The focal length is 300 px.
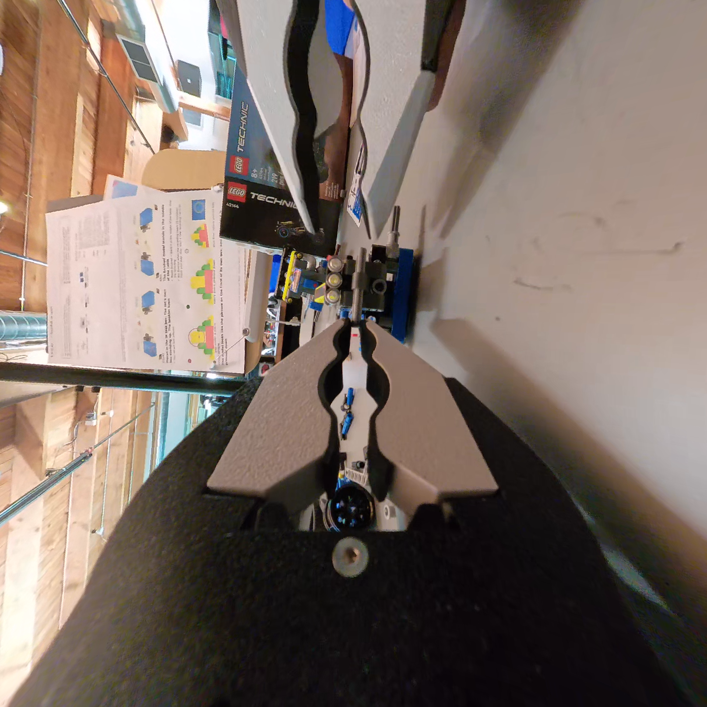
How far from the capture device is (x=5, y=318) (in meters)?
2.295

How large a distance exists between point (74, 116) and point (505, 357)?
5.476 m

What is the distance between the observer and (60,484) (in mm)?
4373

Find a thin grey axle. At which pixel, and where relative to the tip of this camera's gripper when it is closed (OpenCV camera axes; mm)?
[357, 305], offset (2, -9, -9)

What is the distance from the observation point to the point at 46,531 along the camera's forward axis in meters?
4.197

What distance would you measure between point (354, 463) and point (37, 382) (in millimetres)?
916

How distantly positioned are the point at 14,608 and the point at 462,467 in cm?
638.0

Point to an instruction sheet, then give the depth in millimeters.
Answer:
(141, 283), 490 millimeters

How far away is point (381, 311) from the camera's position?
0.154m

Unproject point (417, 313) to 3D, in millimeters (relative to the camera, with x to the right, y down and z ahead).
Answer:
(36, -23, 169)

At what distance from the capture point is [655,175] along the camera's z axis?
0.223 feet

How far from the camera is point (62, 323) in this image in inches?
21.58

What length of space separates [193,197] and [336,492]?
48.8 cm

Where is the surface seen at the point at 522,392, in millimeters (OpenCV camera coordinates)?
(55, 13, 96)

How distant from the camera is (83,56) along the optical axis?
3.553m

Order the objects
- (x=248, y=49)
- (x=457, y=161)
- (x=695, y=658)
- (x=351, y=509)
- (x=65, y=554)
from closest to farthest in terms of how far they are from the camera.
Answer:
1. (x=695, y=658)
2. (x=248, y=49)
3. (x=457, y=161)
4. (x=351, y=509)
5. (x=65, y=554)

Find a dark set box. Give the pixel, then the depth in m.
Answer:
(267,214), 0.356 m

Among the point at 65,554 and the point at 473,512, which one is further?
the point at 65,554

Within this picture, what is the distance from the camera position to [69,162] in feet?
11.453

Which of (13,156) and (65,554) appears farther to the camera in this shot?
(65,554)
